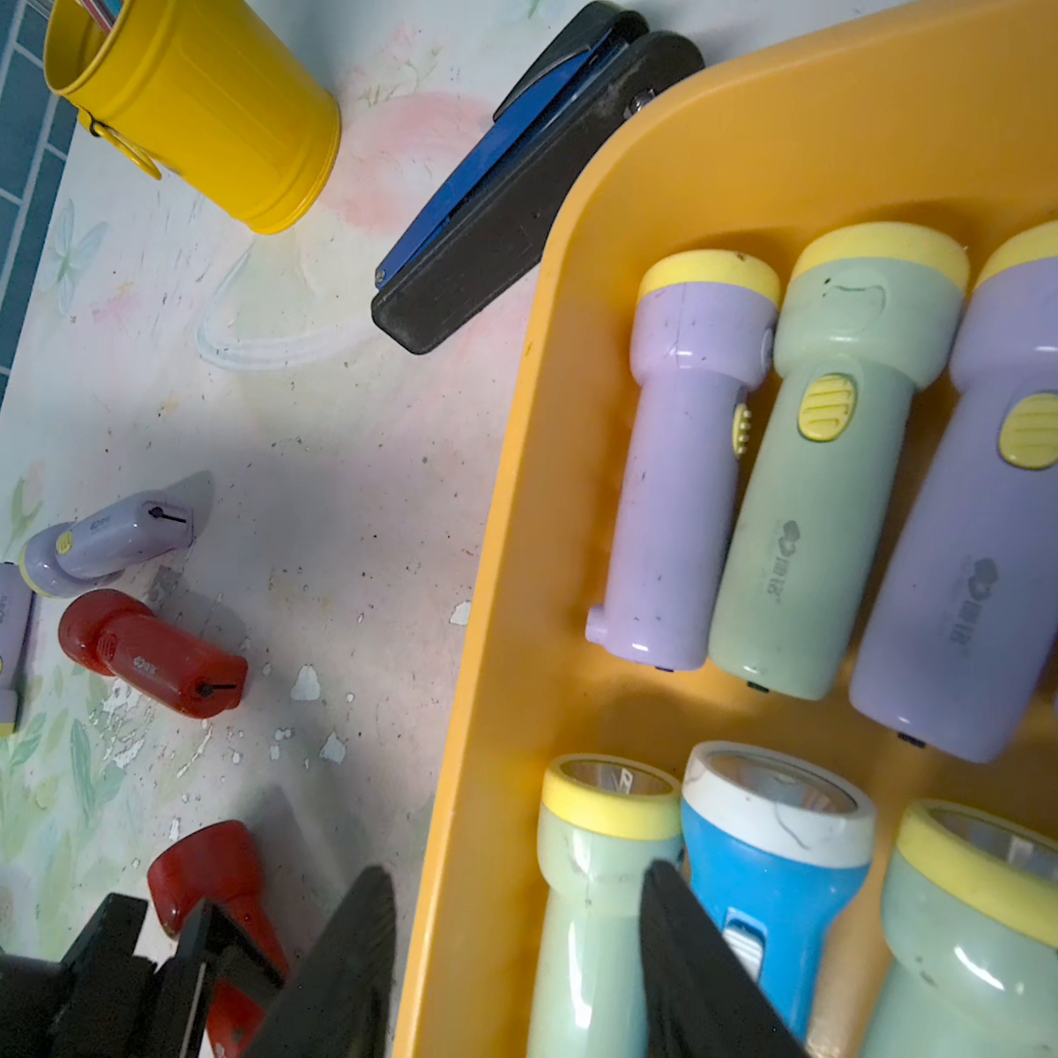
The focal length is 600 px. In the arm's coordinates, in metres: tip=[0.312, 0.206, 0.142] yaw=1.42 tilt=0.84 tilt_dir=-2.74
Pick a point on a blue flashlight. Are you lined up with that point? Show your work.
Blue flashlight: at (777, 821)
Spot straight below the gripper: (665, 803)
Gap right in the image ≈ 0.031 m
Gap up in the image ≈ 0.001 m
Image right, in the arm's axes = (cos(yaw), sin(yaw)) = (cos(1.42), sin(1.42)) = (0.150, 0.989)
Image up, in the arm's axes = (-sin(yaw), cos(yaw)) = (-0.989, 0.150)
Move = gap right · image right + gap up · image up = 0.031 · (0.150, 0.989) + 0.001 · (-0.989, 0.150) = (0.004, 0.031) m
Target = tip + move = (0.312, 0.206) + (0.004, 0.031) = (0.316, 0.237) m
Distance to move = √(0.004² + 0.031²) = 0.031 m
Lined up (within 0.02 m)? 0.031 ≥ 0.02, so no
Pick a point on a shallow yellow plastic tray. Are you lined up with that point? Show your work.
Shallow yellow plastic tray: at (977, 119)
Spot straight below the gripper: (665, 803)
Gap right in the image ≈ 0.093 m
Gap up in the image ≈ 0.163 m
Image right, in the arm's axes = (cos(yaw), sin(yaw)) = (cos(1.42), sin(1.42)) = (0.150, 0.989)
Image up, in the arm's axes = (-sin(yaw), cos(yaw)) = (-0.989, 0.150)
Move = gap right · image right + gap up · image up = 0.093 · (0.150, 0.989) + 0.163 · (-0.989, 0.150) = (-0.147, 0.116) m
Target = tip + move = (0.312, 0.206) + (-0.147, 0.116) = (0.165, 0.322) m
Distance to move = √((-0.147)² + 0.116²) = 0.187 m
Lined up (within 0.02 m)? 0.187 ≥ 0.02, so no
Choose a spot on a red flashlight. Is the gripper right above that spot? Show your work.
Red flashlight: at (113, 637)
Spot straight below the gripper: (665, 803)
Gap right in the image ≈ -0.307 m
Gap up in the image ≈ 0.056 m
Image right, in the arm's axes = (cos(yaw), sin(yaw)) = (cos(1.42), sin(1.42)) = (0.150, 0.989)
Image up, in the arm's axes = (-sin(yaw), cos(yaw)) = (-0.989, 0.150)
Move = gap right · image right + gap up · image up = -0.307 · (0.150, 0.989) + 0.056 · (-0.989, 0.150) = (-0.101, -0.295) m
Target = tip + move = (0.312, 0.206) + (-0.101, -0.295) = (0.211, -0.089) m
Distance to move = √((-0.101)² + (-0.295)²) = 0.312 m
Lined up (within 0.02 m)? 0.312 ≥ 0.02, so no
